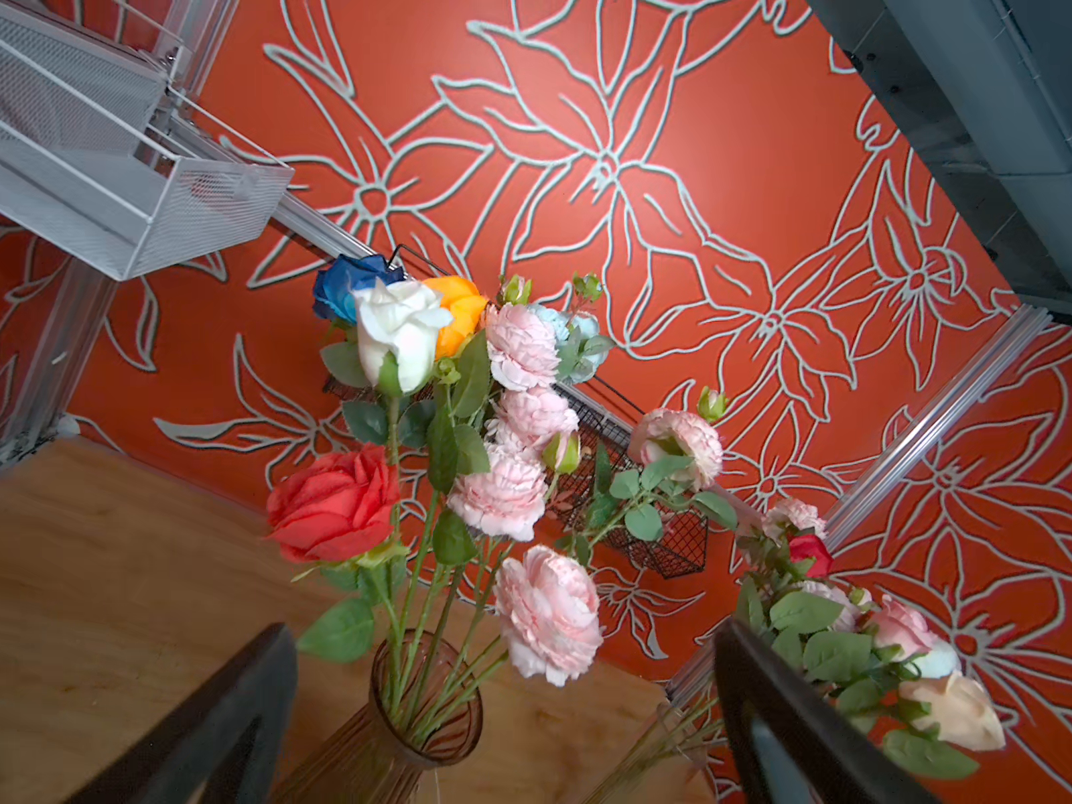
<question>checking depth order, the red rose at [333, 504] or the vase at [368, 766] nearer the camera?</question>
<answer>red rose</answer>
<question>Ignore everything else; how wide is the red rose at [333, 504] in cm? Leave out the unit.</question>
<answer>7.2</answer>
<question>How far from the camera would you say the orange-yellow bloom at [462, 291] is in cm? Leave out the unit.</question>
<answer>33.7</answer>
